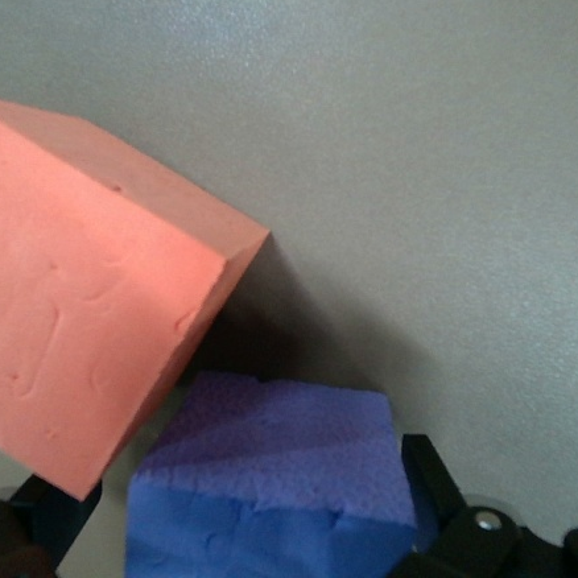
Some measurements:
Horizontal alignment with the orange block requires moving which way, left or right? left
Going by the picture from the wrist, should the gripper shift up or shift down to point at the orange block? up
